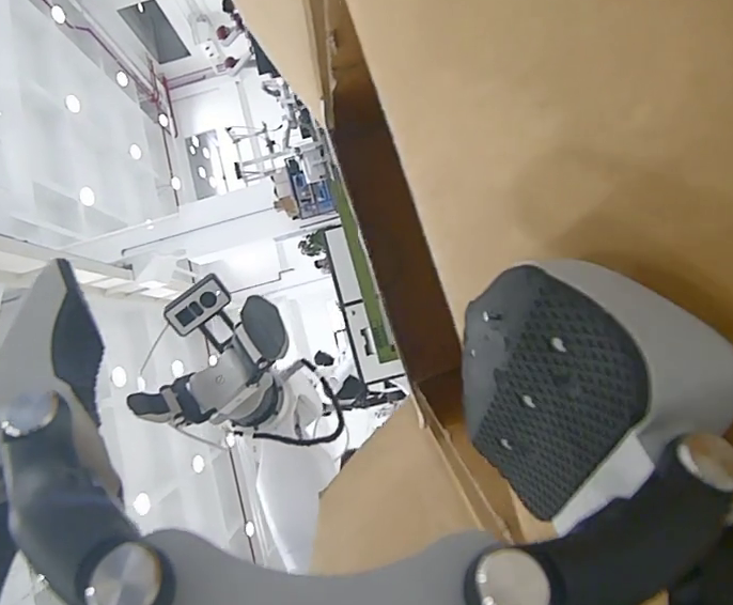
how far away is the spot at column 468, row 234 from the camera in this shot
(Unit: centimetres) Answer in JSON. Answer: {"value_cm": 13.2}
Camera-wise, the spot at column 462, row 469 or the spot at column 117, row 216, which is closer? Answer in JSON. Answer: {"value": "spot at column 462, row 469"}
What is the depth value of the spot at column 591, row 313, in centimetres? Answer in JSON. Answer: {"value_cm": 8.5}
